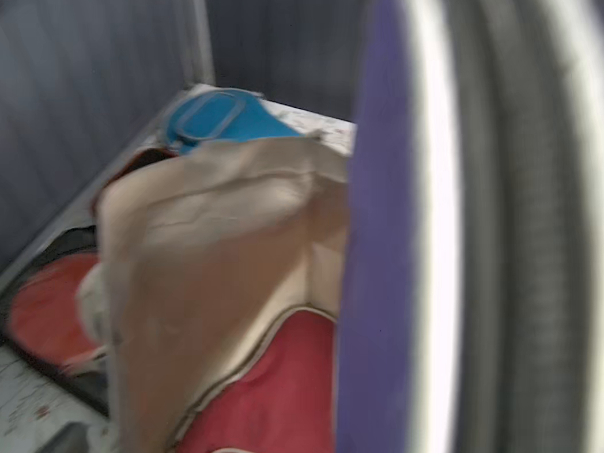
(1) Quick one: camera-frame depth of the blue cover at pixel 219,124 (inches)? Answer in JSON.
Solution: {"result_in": 27.0}
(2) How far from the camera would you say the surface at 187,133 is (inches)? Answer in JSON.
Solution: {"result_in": 26.1}
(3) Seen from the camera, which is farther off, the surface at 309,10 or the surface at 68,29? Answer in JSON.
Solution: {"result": "surface at 309,10"}
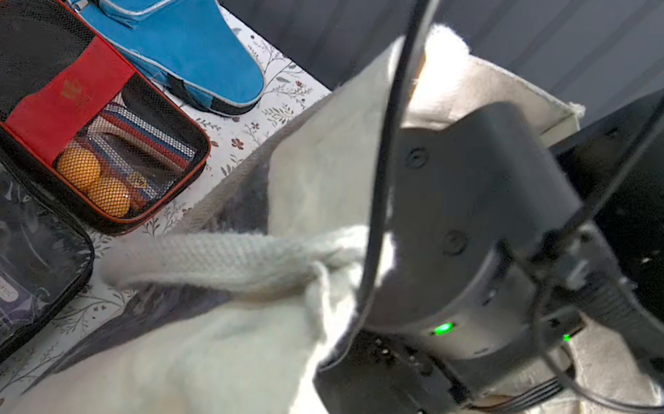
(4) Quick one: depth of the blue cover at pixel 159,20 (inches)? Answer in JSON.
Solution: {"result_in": 22.5}
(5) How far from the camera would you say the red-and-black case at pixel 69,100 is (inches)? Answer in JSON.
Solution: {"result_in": 17.2}
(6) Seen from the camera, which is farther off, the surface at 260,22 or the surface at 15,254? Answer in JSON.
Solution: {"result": "surface at 260,22"}
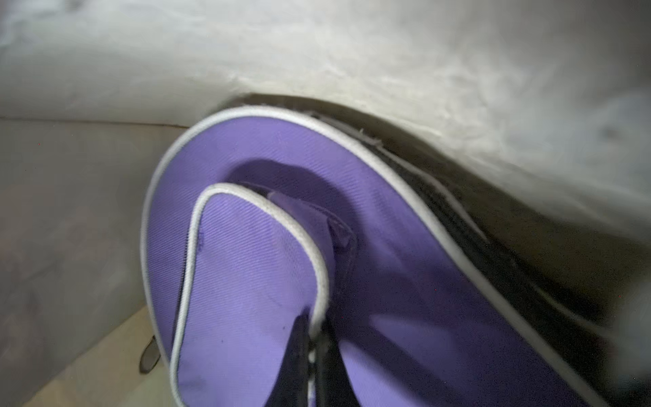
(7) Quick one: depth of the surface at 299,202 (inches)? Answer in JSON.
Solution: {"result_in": 3.9}
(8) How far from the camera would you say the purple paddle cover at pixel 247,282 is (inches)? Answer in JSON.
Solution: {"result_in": 4.6}
